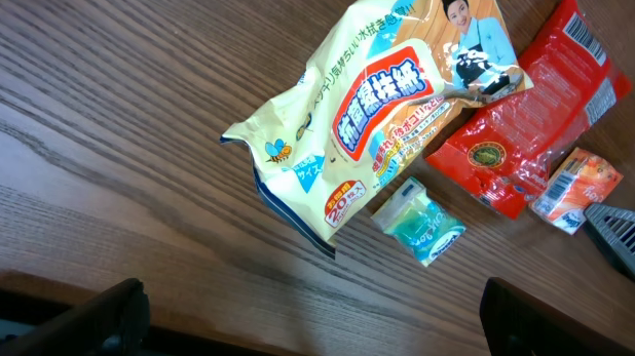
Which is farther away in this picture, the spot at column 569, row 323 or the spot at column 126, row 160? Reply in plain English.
The spot at column 126, row 160 is the more distant one.
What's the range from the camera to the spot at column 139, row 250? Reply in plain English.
About 26.0 centimetres.
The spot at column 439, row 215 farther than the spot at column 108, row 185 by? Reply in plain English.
4.4 centimetres more distance.
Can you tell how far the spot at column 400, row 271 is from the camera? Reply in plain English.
It's about 33.6 centimetres away.
